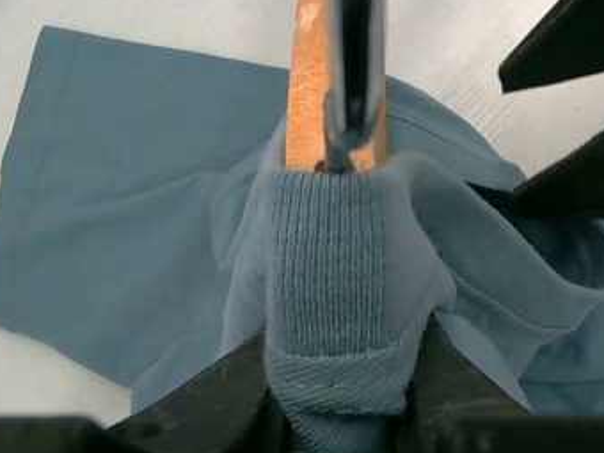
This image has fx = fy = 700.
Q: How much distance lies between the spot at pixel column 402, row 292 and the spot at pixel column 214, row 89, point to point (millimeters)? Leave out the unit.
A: 356
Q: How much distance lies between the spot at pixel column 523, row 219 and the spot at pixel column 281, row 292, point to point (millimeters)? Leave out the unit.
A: 165
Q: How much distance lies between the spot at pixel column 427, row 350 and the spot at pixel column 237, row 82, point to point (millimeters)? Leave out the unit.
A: 344
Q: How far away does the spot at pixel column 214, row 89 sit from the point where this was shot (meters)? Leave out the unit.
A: 0.427
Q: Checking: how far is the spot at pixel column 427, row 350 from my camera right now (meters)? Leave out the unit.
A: 0.102
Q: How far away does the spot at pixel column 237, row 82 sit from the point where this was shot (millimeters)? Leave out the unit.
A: 425
